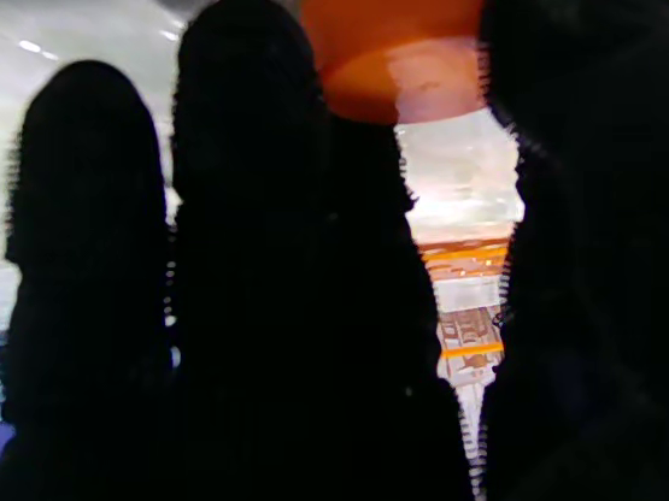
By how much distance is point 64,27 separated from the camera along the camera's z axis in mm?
91

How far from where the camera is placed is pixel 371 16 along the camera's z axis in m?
0.087

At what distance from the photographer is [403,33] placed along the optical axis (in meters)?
0.086

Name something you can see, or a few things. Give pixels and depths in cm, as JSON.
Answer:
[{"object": "orange cap", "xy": [394, 30], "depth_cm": 8.6}]

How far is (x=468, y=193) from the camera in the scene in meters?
0.219
